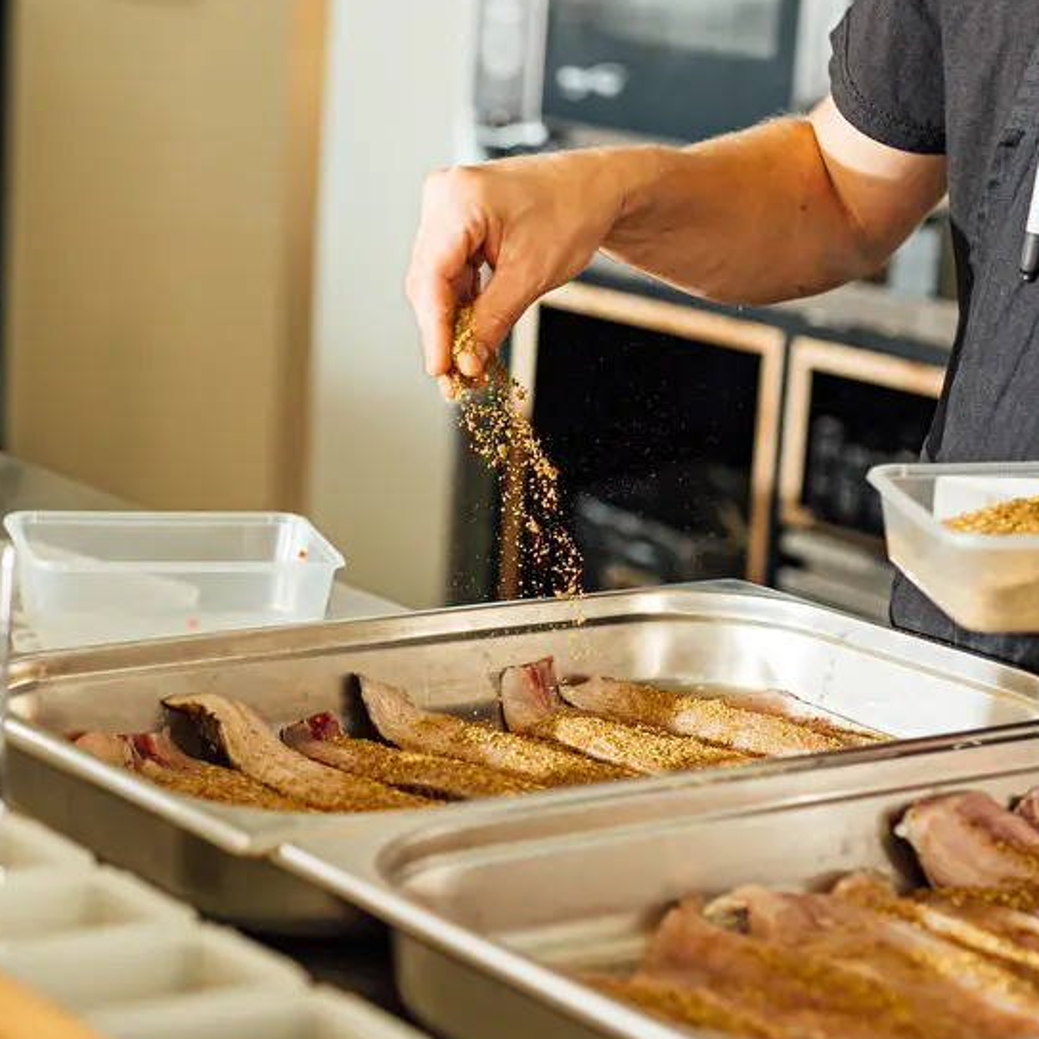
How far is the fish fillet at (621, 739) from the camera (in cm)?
149.4
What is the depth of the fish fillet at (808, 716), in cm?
159.6
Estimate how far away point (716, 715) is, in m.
1.538
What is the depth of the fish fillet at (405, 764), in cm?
140.7
